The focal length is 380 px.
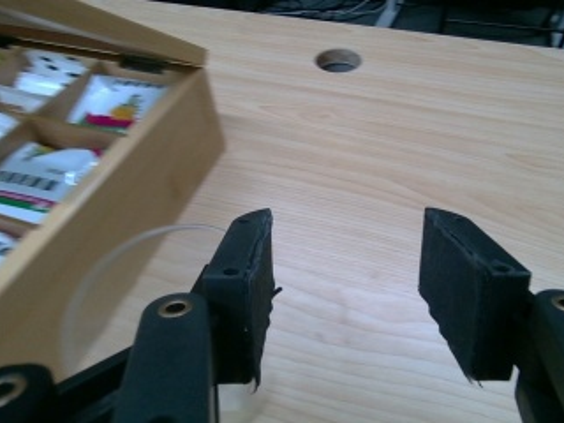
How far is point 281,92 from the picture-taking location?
0.374 metres

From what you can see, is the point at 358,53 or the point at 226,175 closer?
the point at 226,175

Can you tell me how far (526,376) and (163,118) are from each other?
0.229 m

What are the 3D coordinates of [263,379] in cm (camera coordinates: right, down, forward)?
(-0.9, 9.1, 20.7)

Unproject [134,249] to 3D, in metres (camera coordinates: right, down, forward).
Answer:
(-0.090, 0.023, 0.246)

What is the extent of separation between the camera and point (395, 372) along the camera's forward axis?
20.2 cm

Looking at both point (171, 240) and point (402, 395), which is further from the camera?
point (171, 240)

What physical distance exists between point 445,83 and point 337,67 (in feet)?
0.362

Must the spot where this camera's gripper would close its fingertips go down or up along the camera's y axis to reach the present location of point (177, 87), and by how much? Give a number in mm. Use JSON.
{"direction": "up", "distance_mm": 88}

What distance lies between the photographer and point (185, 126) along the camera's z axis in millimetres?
266

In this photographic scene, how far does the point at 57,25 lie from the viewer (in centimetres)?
18.0

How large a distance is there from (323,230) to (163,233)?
0.110 m

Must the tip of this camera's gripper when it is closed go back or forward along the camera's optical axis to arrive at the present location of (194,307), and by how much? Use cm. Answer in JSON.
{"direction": "back", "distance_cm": 4.3}

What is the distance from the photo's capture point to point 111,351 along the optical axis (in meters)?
0.226

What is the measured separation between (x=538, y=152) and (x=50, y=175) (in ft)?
1.132

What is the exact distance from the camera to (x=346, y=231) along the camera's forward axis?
0.263m

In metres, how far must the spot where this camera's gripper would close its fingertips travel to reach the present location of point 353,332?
0.126

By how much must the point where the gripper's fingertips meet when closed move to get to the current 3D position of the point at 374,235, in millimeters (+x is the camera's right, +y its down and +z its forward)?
(45, 10, 148)

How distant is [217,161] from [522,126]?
26.3cm

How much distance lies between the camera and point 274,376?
0.681 ft

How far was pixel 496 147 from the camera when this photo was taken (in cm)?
30.1

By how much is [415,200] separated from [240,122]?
0.557 ft

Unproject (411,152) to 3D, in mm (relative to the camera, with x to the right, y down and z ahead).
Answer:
(107, -48, 306)

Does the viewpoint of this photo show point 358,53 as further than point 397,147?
Yes

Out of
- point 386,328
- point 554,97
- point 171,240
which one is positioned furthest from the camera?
point 554,97

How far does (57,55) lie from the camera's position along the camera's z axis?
30.2cm

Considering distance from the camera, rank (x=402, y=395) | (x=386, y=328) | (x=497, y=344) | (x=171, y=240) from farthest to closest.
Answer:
(x=171, y=240) > (x=386, y=328) > (x=402, y=395) > (x=497, y=344)
